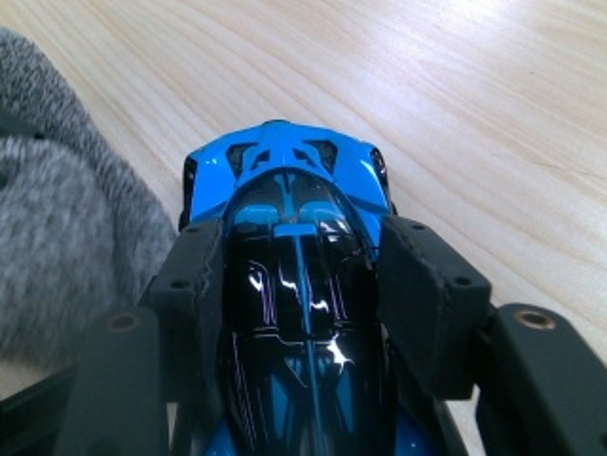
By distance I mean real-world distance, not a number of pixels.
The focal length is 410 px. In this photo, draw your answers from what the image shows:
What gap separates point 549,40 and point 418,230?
18.6 centimetres

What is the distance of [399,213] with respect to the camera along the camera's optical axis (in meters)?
0.156

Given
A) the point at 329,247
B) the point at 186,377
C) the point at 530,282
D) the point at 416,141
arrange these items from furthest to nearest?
the point at 416,141, the point at 530,282, the point at 329,247, the point at 186,377

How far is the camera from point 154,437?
42mm

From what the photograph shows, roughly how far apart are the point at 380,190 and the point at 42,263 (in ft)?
0.311

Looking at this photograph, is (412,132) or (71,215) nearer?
(71,215)

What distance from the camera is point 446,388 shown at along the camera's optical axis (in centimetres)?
7.4

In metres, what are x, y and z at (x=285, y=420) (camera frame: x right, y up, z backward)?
(-0.004, -0.042, -0.090)

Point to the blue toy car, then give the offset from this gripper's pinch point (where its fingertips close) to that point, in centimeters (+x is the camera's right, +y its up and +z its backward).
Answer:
(291, 171), offset (-0.2, 2.4, -1.4)

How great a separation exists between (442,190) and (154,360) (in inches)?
5.33

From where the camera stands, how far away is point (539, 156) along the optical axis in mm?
174

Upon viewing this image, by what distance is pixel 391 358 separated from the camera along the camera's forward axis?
89 millimetres

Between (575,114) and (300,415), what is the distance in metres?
0.176

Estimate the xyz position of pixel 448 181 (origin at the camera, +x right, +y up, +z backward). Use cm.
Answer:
(5.6, 1.8, -16.5)

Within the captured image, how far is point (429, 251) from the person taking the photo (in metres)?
0.078

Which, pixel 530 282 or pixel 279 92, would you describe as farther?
pixel 279 92

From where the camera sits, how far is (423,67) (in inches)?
7.95

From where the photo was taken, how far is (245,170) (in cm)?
13.0
